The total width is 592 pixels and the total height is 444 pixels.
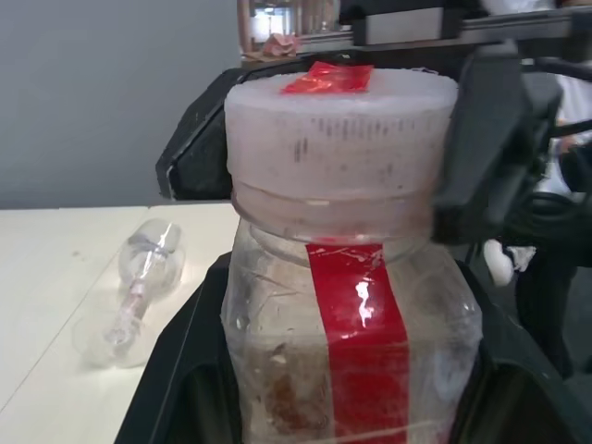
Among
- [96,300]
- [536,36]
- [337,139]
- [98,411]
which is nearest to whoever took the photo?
[337,139]

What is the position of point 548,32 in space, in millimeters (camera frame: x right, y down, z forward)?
(68, -52, 97)

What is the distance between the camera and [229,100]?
0.061 meters

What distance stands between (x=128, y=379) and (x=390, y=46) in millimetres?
315

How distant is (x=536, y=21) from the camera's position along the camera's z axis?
0.320 ft

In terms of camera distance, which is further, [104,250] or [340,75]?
[104,250]

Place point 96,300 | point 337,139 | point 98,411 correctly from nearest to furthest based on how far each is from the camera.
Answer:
1. point 337,139
2. point 98,411
3. point 96,300

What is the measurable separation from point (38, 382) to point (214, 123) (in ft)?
1.129

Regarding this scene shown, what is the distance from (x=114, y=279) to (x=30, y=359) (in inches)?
4.68

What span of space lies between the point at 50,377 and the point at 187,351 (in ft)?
1.074

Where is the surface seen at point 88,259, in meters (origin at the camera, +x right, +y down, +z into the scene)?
(-0.265, 0.044, 0.463)

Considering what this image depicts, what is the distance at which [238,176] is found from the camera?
2.41 inches

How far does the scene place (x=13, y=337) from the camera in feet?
1.135

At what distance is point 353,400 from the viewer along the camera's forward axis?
5.9 centimetres

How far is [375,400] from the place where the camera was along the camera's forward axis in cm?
5.9

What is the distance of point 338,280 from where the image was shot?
60 mm

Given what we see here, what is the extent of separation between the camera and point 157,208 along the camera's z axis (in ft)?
1.936

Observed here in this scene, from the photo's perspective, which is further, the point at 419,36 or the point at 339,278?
the point at 419,36

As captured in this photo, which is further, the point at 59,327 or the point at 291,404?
the point at 59,327

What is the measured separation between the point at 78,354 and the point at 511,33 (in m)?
0.380

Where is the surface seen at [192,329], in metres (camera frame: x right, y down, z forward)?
(-0.018, 0.018, 0.064)

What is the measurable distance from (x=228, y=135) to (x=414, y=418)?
0.057 m

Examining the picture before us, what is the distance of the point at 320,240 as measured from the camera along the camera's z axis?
59mm
